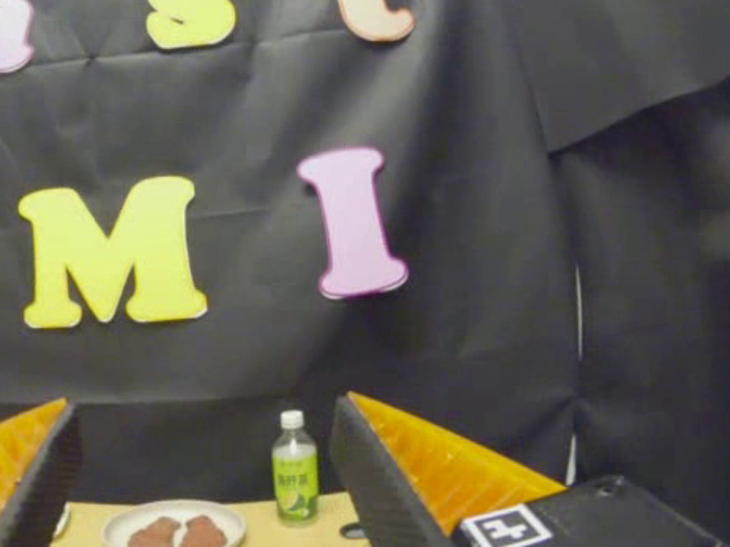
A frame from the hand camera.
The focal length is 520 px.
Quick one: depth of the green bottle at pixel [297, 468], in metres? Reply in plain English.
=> The camera sees the green bottle at pixel [297, 468] at a depth of 0.673 metres.
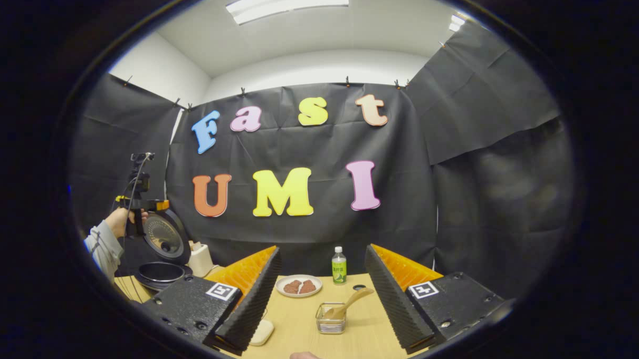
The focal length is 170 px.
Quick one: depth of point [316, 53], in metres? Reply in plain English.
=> The camera sees point [316, 53] at a depth of 1.441 metres.
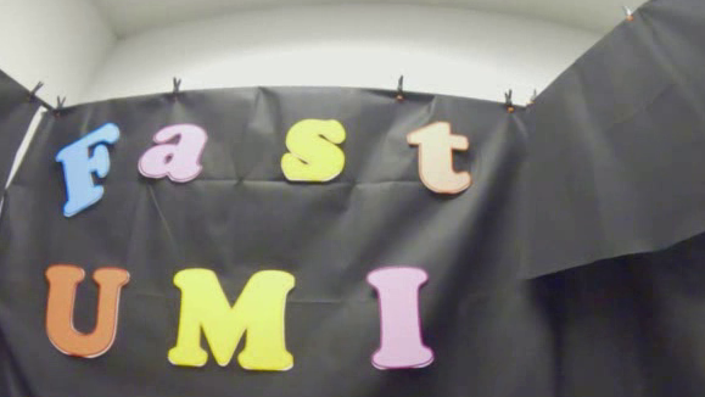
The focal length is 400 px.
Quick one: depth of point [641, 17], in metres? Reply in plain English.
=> The camera sees point [641, 17] at a depth of 0.732 metres.
